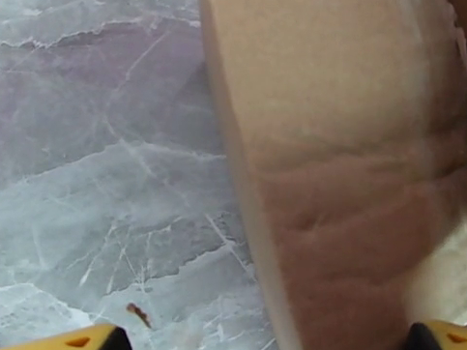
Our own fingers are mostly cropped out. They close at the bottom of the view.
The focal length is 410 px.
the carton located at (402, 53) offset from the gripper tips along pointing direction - 0.036 metres.
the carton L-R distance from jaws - Right: 0.030 metres.
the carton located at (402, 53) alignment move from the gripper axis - Right: 0.030 metres; up: 0.061 metres.
